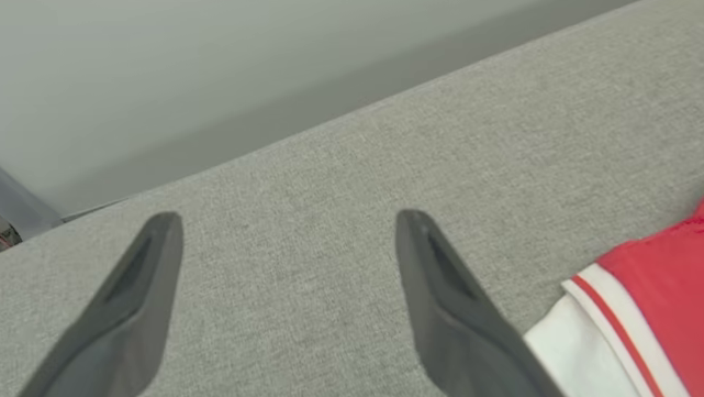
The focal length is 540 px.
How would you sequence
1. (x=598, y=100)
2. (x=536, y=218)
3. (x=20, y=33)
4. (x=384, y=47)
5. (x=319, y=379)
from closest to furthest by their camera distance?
1. (x=319, y=379)
2. (x=536, y=218)
3. (x=598, y=100)
4. (x=20, y=33)
5. (x=384, y=47)

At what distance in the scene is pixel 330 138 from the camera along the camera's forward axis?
285 millimetres

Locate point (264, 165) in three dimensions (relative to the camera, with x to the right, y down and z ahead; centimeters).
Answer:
(-4.7, -1.8, 28.0)

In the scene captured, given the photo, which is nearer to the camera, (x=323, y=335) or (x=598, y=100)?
(x=323, y=335)

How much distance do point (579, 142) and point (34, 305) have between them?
26.8 cm

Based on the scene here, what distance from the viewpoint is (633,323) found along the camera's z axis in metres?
0.21

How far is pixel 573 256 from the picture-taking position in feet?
0.75

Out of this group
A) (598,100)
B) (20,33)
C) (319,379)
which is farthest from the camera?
(20,33)

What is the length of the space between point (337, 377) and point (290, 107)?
36.7 centimetres

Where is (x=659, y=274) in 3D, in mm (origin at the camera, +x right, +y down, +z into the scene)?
(115, 29, 220)

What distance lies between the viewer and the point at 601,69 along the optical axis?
0.28m

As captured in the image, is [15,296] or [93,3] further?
[93,3]

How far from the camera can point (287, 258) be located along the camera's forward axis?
23.9 centimetres

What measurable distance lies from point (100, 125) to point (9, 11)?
5.46 inches

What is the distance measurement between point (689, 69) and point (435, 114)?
11.7 centimetres

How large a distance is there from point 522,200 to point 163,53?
318mm

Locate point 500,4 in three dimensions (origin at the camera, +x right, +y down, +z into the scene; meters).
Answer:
(0.134, -0.178, 0.513)

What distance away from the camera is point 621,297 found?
217 millimetres

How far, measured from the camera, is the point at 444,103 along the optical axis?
0.937 feet

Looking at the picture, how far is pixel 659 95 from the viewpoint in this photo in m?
0.27

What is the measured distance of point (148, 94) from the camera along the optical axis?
45.7 centimetres

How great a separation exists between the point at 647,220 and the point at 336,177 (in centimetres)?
13.0
